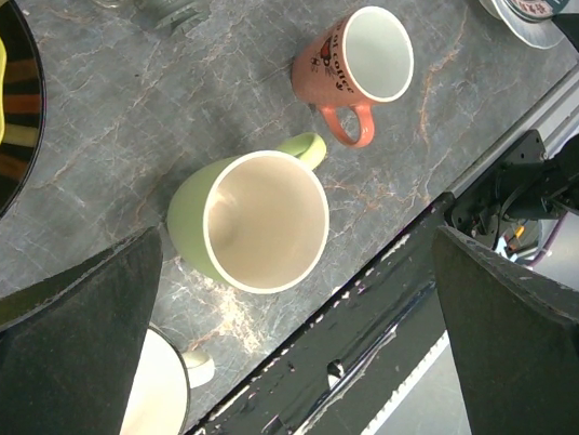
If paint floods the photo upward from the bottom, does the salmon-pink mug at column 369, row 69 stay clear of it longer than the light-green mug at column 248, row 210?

Yes

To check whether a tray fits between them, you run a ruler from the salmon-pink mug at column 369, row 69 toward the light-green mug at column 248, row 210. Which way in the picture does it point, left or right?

Left

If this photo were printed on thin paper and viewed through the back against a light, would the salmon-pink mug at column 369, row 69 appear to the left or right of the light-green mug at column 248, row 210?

Left

